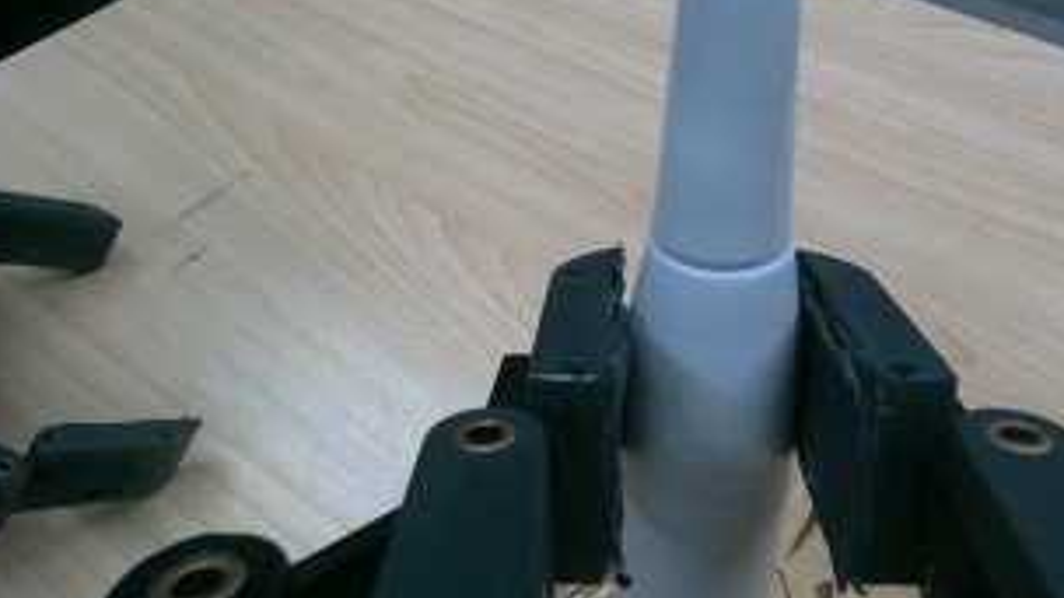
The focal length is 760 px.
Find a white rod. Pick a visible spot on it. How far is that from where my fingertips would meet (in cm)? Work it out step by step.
Where the fingertips would meet: pixel (699, 309), depth ≈ 11.2 cm
White rod: pixel (722, 145), depth ≈ 8.2 cm
Ahead = object depth - fingertip depth = 8.2 - 11.2 = -3.0 cm
Right of the fingertips ≈ 0.0 cm
Down from the fingertips ≈ -1.9 cm
Distance = √(ahead² + right² + down²) = √((-3.0)² + 0.0² + (-1.9)²) = 3.6 cm
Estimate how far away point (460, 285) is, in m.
0.266
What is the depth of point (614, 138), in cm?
31.0
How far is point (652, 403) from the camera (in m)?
0.091
